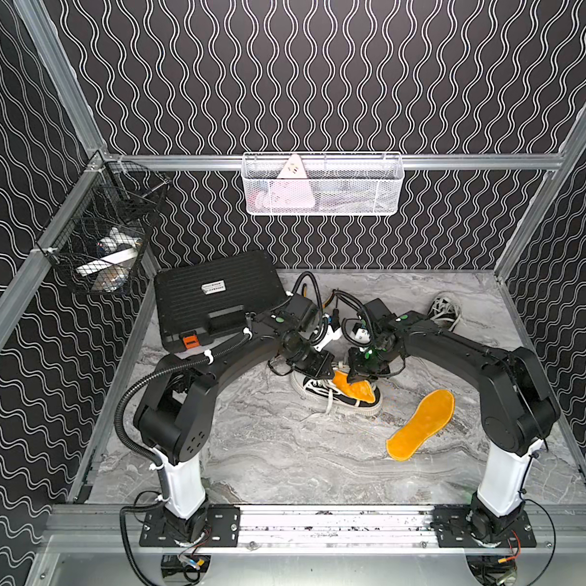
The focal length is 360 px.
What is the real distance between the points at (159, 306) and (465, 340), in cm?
83.8
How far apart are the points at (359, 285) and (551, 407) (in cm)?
73.6
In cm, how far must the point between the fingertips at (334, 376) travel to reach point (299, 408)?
13.5
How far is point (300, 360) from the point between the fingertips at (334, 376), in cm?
13.9
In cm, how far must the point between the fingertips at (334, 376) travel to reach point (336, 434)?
14.4
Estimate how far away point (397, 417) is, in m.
0.91
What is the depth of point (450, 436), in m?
0.88
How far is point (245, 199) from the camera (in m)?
0.92
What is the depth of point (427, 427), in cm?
89.3
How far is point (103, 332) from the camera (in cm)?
97.2
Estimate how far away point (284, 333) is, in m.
0.65
